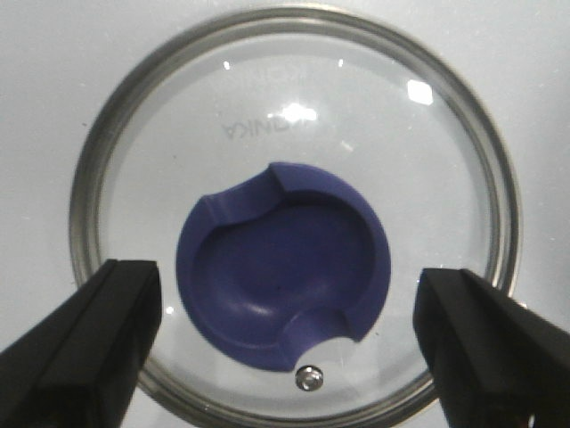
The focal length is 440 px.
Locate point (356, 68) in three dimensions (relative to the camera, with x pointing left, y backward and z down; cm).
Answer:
(-2.9, -17.6, -5.1)

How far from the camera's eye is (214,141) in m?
0.183

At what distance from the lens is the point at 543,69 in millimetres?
172

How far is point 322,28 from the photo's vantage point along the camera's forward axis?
6.91 inches

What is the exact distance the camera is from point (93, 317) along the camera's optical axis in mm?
84

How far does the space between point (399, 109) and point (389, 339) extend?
9.6cm

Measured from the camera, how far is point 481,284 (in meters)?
0.094

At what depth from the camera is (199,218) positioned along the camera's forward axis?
0.124 meters

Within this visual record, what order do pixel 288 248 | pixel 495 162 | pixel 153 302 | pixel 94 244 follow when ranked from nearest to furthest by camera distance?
pixel 153 302, pixel 288 248, pixel 495 162, pixel 94 244

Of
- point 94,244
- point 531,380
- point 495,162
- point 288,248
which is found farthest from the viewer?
point 94,244

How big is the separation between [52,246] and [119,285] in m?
0.117

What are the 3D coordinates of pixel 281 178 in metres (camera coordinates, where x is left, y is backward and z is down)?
(0.001, -0.120, -0.004)

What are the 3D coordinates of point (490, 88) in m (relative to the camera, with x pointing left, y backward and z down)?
(-0.081, -0.174, -0.042)

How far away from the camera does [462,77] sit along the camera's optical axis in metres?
0.165

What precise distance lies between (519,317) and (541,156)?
0.117 meters

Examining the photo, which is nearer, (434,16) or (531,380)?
(531,380)

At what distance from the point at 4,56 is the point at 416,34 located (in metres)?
0.171

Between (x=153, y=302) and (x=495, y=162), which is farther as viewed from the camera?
(x=495, y=162)

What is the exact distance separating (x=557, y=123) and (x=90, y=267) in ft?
0.650

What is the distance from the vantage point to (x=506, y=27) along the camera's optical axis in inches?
6.75

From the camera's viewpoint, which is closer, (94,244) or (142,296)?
(142,296)

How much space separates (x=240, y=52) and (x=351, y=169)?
2.61 inches

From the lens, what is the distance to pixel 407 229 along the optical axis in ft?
0.593
